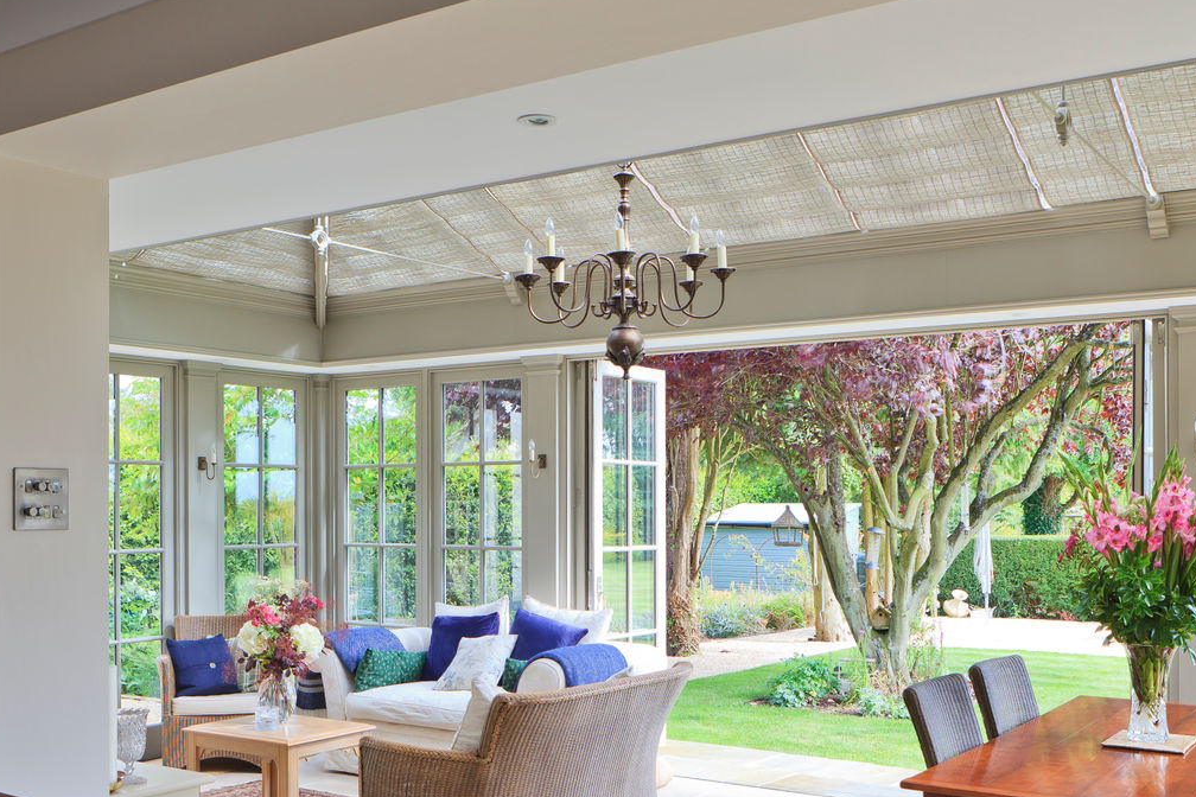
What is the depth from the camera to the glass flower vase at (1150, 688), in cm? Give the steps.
Opposite edges: (1150, 645), (1150, 744)
True span across the line of sight ≈ 27.0 cm
Apparent span = 744 − 645 = 99 px
Focal length ≈ 1240 px
Distance from the camera = focal length × true span ÷ apparent span = 1240 × 27.0 ÷ 99 = 338.2 cm
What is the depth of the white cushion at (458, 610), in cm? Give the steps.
Opposite edges: (434, 615), (509, 609)
True span across the line of sight ≈ 39.7 cm
Apparent span = √((509 − 434)² + (615 − 609)²) = 75 px
Distance from the camera = focal length × true span ÷ apparent span = 1240 × 39.7 ÷ 75 = 656.4 cm
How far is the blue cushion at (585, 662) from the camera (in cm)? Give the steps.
Opposite edges: (531, 660), (611, 644)
True span across the line of sight ≈ 32.8 cm
Apparent span = √((611 − 531)² + (660 − 644)²) = 82 px
Distance from the camera = focal length × true span ÷ apparent span = 1240 × 32.8 ÷ 82 = 496.0 cm
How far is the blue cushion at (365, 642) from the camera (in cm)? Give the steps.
Opposite edges: (340, 660), (395, 634)
True span across the line of sight ≈ 31.9 cm
Apparent span = √((395 − 340)² + (660 − 634)²) = 61 px
Distance from the camera = focal length × true span ÷ apparent span = 1240 × 31.9 ÷ 61 = 648.5 cm
